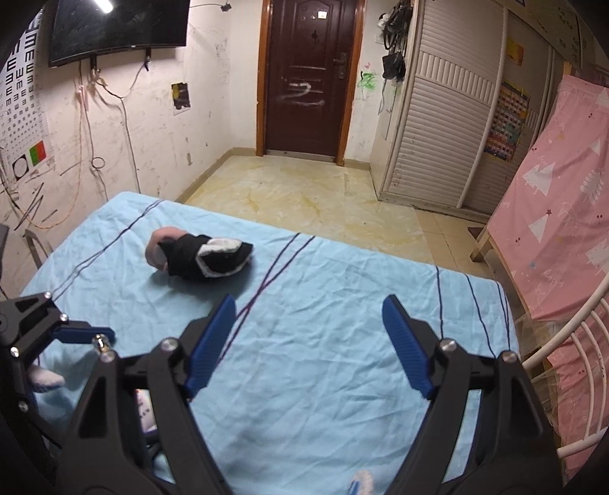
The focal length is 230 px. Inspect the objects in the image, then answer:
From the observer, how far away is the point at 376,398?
133mm

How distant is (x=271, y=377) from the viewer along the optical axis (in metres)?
0.141

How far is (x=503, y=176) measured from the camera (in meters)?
1.501

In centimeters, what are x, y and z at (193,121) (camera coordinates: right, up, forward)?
(-87.0, 89.6, 145.6)

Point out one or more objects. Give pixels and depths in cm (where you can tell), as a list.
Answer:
- slatted wardrobe (438, 126): 135.5 cm
- pink curtain (563, 229)
- white metal chair (581, 323)
- dark door (308, 76): 179.4 cm

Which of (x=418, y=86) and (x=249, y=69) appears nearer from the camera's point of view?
(x=418, y=86)

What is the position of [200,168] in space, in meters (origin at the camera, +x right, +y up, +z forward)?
(-0.904, 0.604, 1.757)

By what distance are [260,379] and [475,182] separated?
85.36 inches

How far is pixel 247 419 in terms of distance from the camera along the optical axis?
115mm

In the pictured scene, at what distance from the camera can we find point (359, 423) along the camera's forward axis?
119mm

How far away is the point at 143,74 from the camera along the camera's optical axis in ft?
2.537

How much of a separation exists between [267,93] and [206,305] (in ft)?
7.554

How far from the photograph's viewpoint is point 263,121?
6.818 ft

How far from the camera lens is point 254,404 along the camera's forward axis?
0.409ft

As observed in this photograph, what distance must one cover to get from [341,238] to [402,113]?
0.973 metres

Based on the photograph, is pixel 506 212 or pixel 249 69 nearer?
pixel 506 212

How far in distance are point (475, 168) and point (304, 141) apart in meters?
1.641

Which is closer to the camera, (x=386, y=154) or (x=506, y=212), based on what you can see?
(x=506, y=212)
